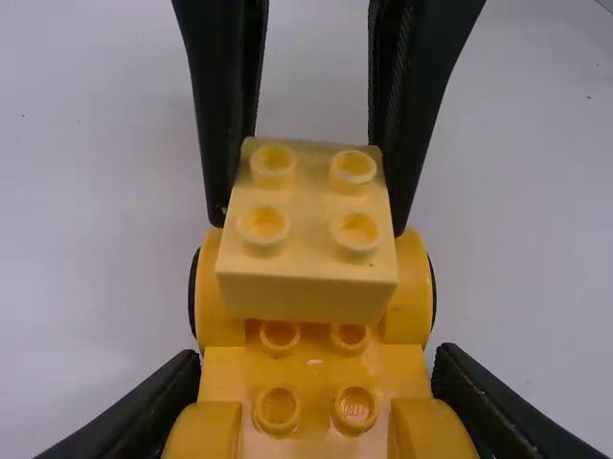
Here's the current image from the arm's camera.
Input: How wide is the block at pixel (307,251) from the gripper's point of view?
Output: 1.3 in
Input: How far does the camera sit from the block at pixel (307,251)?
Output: 2.7 in
